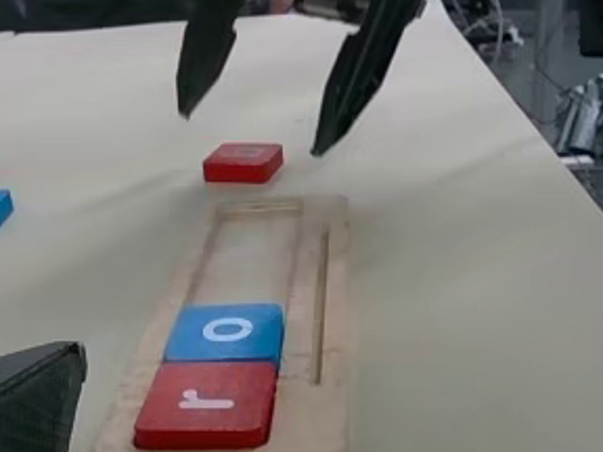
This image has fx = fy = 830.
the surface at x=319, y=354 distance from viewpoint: 0.22 m.
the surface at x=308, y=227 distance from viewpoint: 0.30 m.
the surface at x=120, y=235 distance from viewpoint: 0.32 m.
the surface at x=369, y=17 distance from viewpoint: 0.33 m.
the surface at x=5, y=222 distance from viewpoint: 0.34 m.
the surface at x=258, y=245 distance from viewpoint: 0.29 m.
